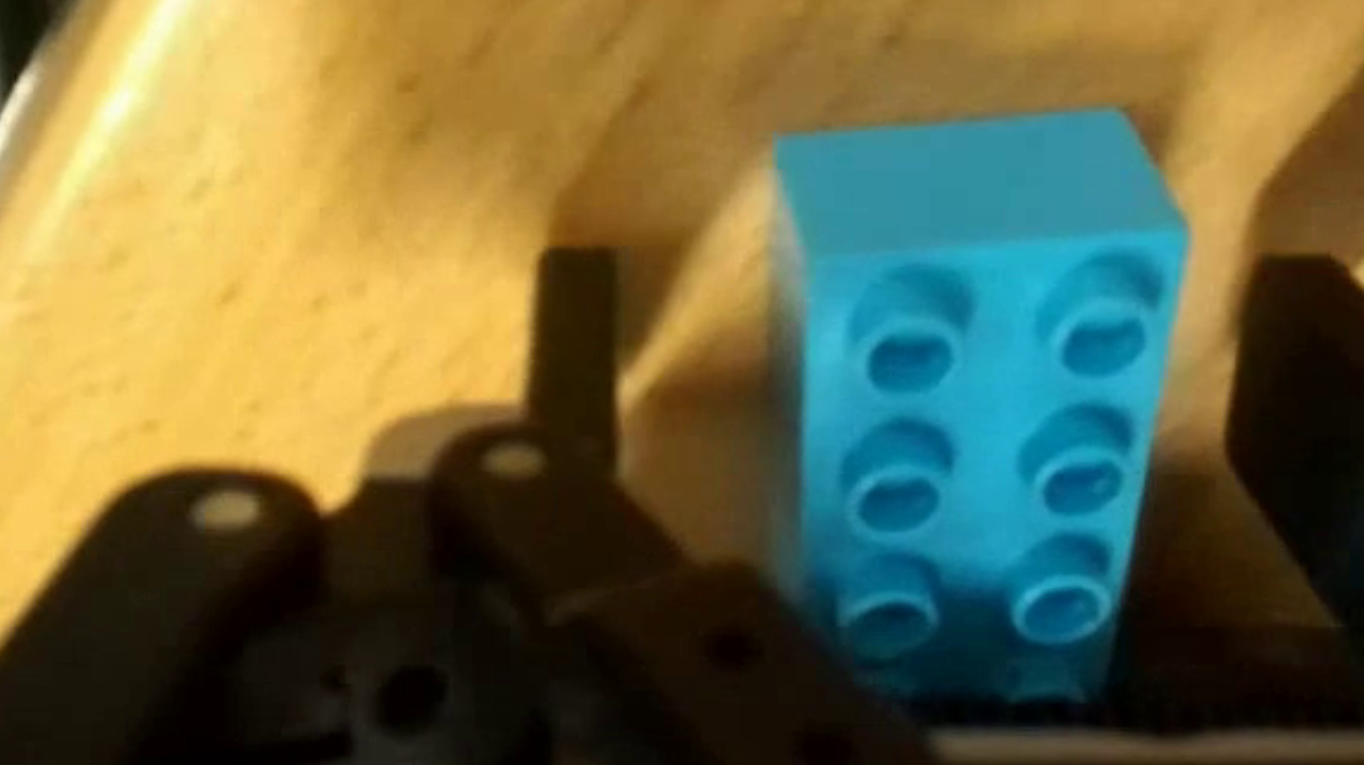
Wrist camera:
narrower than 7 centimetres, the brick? yes
